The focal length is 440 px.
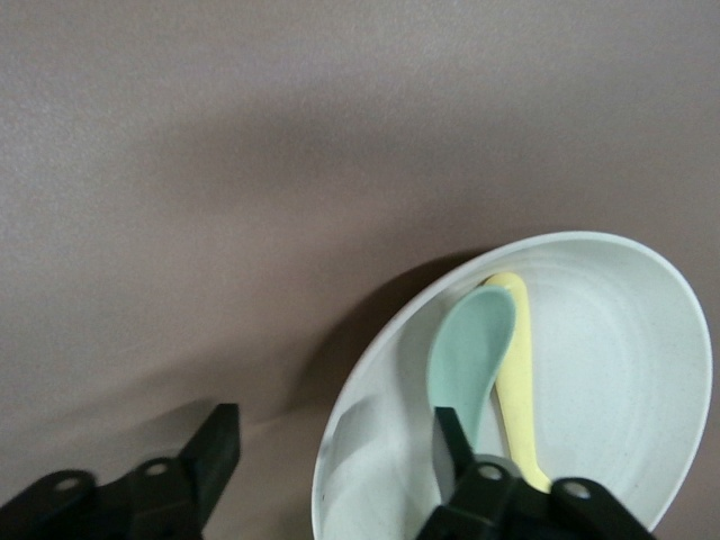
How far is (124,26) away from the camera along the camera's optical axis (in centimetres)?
12.8

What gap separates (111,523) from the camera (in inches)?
4.03

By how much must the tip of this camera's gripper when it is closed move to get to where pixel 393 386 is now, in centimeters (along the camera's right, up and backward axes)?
(2.3, 1.6, -1.7)

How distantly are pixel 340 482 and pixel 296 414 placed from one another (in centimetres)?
3.4

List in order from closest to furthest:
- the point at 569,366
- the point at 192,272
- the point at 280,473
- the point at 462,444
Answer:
the point at 462,444
the point at 192,272
the point at 280,473
the point at 569,366

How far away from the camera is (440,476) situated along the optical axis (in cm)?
13.9

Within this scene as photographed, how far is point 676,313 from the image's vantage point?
19.8cm

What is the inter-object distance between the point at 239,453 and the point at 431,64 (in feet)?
0.52

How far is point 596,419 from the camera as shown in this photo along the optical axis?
21.6cm

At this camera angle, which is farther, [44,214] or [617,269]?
[617,269]

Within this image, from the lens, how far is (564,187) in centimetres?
18.9

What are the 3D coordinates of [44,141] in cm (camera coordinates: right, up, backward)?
(-9.5, 4.0, -12.9)

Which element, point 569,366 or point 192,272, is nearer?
point 192,272

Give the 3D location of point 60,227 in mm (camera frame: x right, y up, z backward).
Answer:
(-95, 15, -135)

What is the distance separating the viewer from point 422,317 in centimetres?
17.9

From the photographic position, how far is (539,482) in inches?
7.93

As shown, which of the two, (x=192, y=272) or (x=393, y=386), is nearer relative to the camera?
(x=192, y=272)

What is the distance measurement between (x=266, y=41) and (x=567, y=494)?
0.15m

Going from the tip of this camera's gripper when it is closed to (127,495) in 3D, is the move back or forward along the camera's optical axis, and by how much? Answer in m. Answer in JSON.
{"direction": "back", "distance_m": 0.057}

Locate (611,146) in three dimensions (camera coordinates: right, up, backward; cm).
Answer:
(10.9, 5.7, -19.1)

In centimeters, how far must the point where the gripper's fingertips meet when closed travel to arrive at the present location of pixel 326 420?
1.6

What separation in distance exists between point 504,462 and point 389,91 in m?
0.13

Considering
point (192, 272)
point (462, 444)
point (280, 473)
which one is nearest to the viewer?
point (462, 444)

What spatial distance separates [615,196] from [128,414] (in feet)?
0.73

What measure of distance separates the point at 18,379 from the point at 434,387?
14.5 cm

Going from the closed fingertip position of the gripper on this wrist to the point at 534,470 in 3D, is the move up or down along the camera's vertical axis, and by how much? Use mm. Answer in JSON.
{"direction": "down", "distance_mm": 28}

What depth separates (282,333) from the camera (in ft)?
0.54
